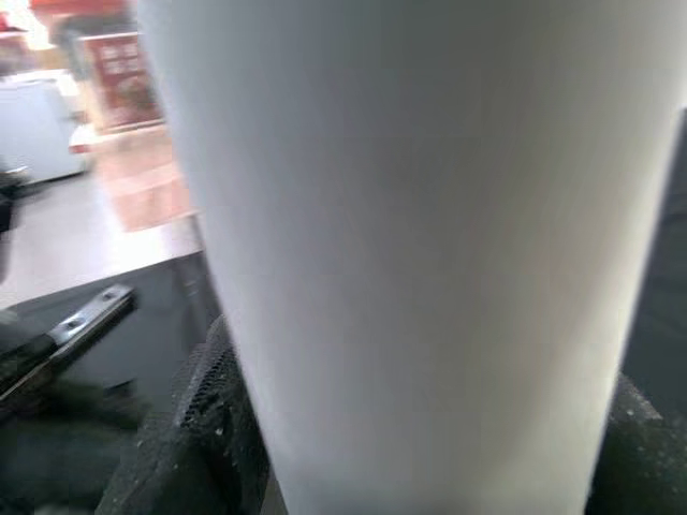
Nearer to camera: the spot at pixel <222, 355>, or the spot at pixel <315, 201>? The spot at pixel <315, 201>.
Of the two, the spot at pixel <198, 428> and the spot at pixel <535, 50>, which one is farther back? The spot at pixel <198, 428>.
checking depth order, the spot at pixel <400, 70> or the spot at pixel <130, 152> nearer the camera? The spot at pixel <400, 70>.
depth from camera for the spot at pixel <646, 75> About 40 millimeters.
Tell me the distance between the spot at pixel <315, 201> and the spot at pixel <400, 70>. About 15 millimeters.
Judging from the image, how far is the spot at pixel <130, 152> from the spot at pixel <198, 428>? About 854 millimeters.
